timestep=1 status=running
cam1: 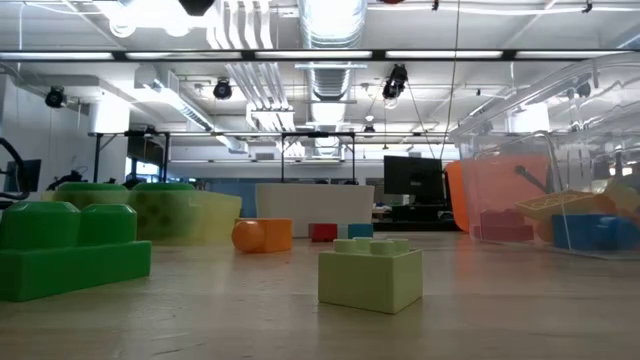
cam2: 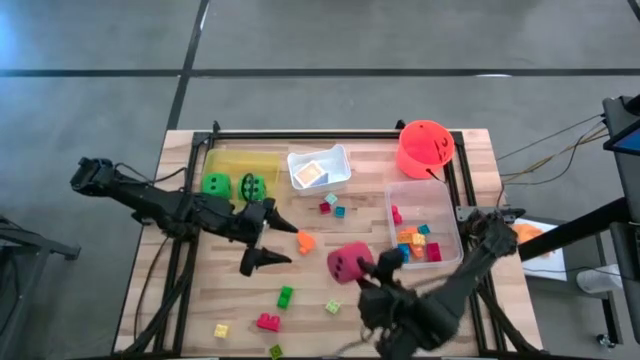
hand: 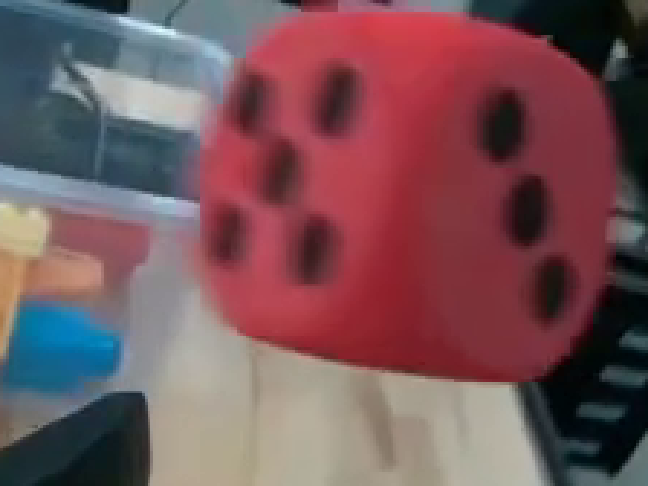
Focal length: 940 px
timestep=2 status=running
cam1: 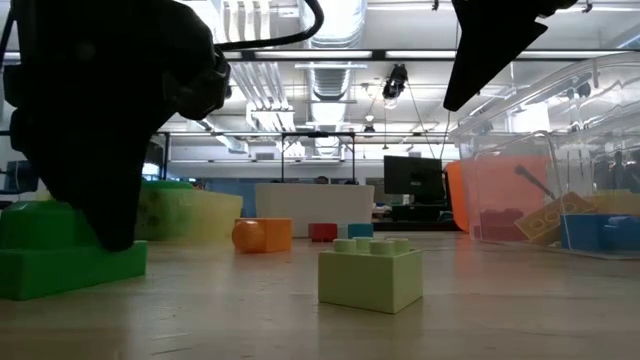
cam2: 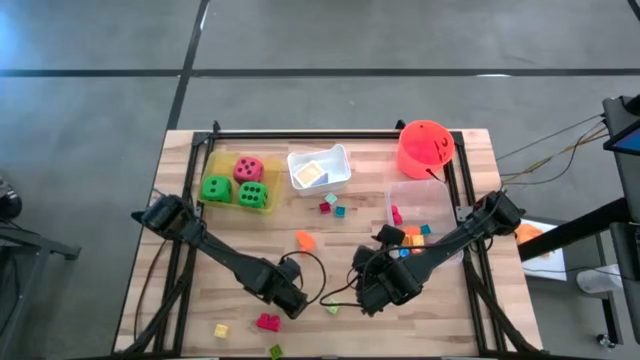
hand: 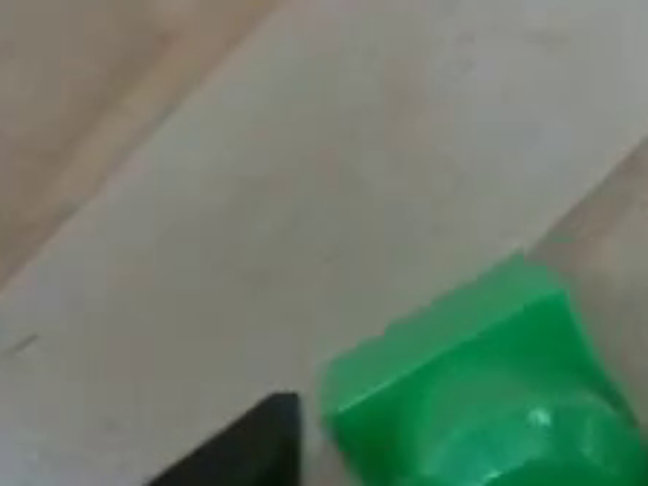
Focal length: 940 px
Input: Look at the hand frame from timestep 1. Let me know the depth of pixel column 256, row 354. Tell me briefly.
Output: Roughly 57.2 cm.
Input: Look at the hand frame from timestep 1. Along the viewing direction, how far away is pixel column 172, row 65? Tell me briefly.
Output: About 53.6 cm.
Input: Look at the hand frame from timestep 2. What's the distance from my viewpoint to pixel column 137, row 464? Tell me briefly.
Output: 12.5 cm from the camera.
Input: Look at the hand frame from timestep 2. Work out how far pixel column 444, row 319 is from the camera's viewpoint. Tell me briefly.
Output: Its depth is about 10.8 cm.
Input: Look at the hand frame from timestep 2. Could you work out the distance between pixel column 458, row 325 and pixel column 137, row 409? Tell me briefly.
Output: ~4.6 cm
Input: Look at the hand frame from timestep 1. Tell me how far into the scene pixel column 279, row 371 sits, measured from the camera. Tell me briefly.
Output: Depth: 56.3 cm.
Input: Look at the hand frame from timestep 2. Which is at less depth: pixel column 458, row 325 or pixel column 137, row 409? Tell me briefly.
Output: Pixel column 458, row 325, by the look of it.
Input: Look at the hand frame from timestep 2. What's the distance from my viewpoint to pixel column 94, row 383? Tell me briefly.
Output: Pixel column 94, row 383 sits about 12.2 cm away.
